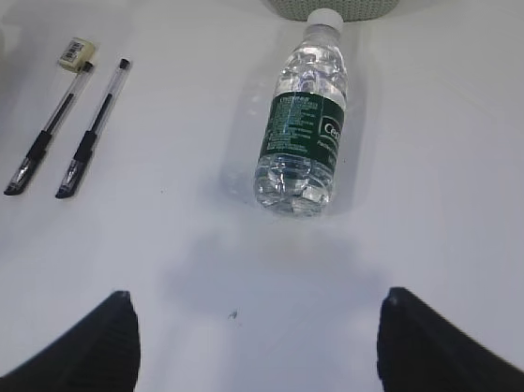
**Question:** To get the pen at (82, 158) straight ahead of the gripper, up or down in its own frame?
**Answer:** It's down.

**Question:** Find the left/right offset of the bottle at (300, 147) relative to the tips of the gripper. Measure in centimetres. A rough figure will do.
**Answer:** Something like 4 cm right.

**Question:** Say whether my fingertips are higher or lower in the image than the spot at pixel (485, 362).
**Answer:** In the image, the fingertips appear higher than the spot at pixel (485, 362).

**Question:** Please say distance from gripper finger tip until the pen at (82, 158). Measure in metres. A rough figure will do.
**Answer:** I estimate 0.35 m.

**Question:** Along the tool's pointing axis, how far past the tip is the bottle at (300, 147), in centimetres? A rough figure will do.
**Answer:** Roughly 22 cm ahead of the tips.

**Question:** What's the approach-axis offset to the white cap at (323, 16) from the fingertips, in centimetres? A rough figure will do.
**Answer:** 32 cm more.

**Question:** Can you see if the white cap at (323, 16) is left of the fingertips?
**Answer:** no

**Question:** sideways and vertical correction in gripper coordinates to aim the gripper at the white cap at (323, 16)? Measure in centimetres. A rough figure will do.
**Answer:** Move 6 cm right and 6 cm up.

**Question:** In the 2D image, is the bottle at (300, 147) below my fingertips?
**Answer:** No.

